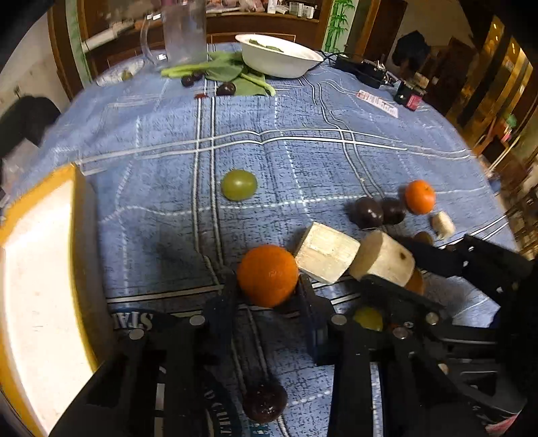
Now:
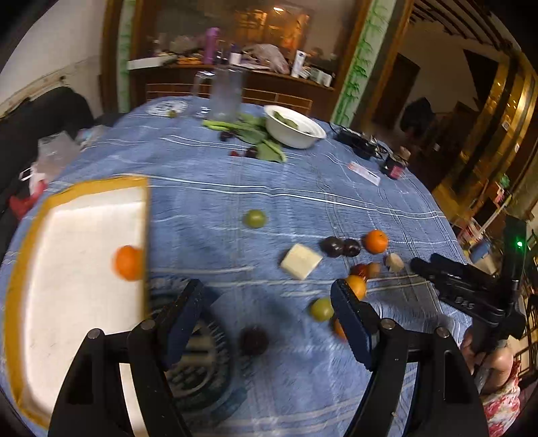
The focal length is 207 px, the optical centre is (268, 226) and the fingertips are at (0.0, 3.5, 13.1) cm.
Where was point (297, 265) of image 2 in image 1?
[323, 268]
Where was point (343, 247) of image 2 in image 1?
[383, 212]
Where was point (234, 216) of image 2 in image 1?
[206, 187]
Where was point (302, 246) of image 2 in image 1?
[324, 226]
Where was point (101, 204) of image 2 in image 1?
[43, 218]
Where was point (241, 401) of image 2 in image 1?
out of view
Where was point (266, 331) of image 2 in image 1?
[280, 379]
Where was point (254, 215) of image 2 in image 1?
[236, 180]
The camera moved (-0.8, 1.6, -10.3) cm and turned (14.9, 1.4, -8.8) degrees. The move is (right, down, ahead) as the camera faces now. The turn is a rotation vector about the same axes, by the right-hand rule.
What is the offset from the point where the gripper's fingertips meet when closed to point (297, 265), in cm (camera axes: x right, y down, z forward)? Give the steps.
In image 1: (323, 268)
Lens distortion: small
Corrected for the turn = (323, 268) rotated by (-14.9, -1.4, 8.8) degrees = (311, 337)
Parallax in y = 337 − 265 = 72 px
Pixels from centre = 337 − 226 = 111 px
Depth = (focal length × move down − pixels from centre × move ahead) / parallax = (207 × 1.6 − 111 × (-10.3)) / 72 = (331.2 − (-1143.3)) / 72 = 1474.5 / 72 = 20.5 cm
Right of the camera = (x − centre x) × depth / focal length = (297 − 268) × 20.5 / 207 = 2.9 cm
Down from the camera = (y − centre y) × depth / focal length = (265 − 226) × 20.5 / 207 = 3.9 cm
Offset = (right, down, depth) − fingertips = (2.9, 3.9, 20.5) − (0.0, 3.5, 13.1) = (2.9, 0.4, 7.4) cm
Between the fingers? no
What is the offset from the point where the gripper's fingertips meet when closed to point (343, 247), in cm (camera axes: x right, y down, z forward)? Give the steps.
In image 1: (383, 212)
Lens distortion: large, but it mostly cancels out here
Corrected for the turn = (383, 212) rotated by (-14.9, -1.4, 8.8) degrees = (376, 284)
Parallax in y = 284 − 247 = 37 px
Pixels from centre = 284 − 226 = 58 px
Depth = (focal length × move down − pixels from centre × move ahead) / parallax = (207 × 1.6 − 58 × (-10.3)) / 37 = (331.2 − (-597.4)) / 37 = 928.6 / 37 = 25.1 cm
Right of the camera ≈ 9.7 cm
Down from the camera ≈ 2.6 cm
Offset = (right, down, depth) − fingertips = (9.7, 2.6, 25.1) − (0.0, 3.5, 13.1) = (9.7, -0.9, 12.0) cm
Between the fingers? no
